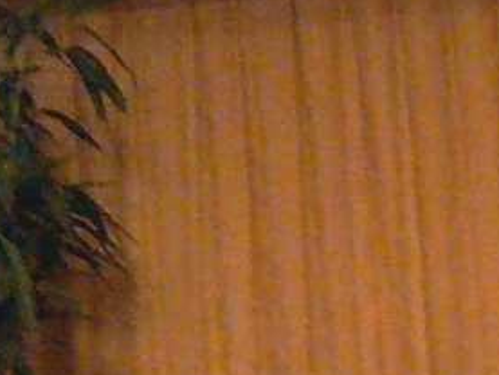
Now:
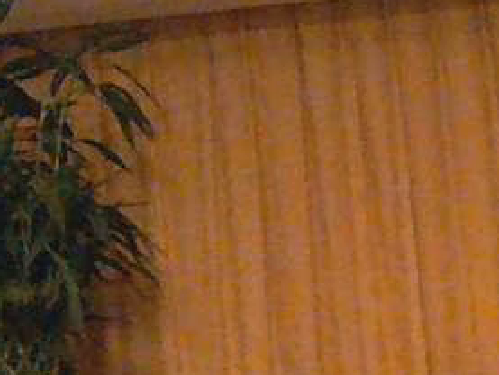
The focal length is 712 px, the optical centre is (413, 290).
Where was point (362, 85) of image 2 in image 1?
[364, 62]
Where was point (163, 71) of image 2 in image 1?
[140, 38]
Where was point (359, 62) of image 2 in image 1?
[361, 36]
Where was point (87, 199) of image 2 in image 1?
[45, 177]
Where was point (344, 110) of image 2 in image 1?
[344, 90]
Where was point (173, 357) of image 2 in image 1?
[148, 359]
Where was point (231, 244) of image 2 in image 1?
[215, 234]
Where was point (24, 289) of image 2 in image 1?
out of view
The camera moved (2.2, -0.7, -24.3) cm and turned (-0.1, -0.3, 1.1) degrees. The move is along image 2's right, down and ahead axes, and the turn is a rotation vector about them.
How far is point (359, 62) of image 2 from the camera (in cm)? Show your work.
In image 1: (361, 36)
Lens distortion: small
Corrected for the turn = (361, 36) rotated by (0.1, 0.3, -1.1) degrees = (360, 36)
Parallax in y = 36 - 62 = -26 px
Pixels from centre = 36 - 290 = -254 px
Depth = (focal length · move down - pixels from centre · move ahead) / parallax = (712 · (-0.7) - (-254) · (-24.3)) / (-26) = (-498.4 - 6172.2) / (-26) = -6670.6 / (-26) = 256.6 cm
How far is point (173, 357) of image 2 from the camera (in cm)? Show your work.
In image 1: (148, 359)
Lens distortion: small
Corrected for the turn = (148, 359) rotated by (0.1, 0.3, -1.1) degrees = (154, 363)
Parallax in x = 154 - 173 = -19 px
Pixels from centre = 154 - 413 = -259 px
Depth = (focal length · move right - pixels from centre · move ahead) / parallax = (712 · 2.2 - (-259) · (-24.3)) / (-19) = (1566.4 - 6293.7) / (-19) = -4727.3 / (-19) = 248.8 cm
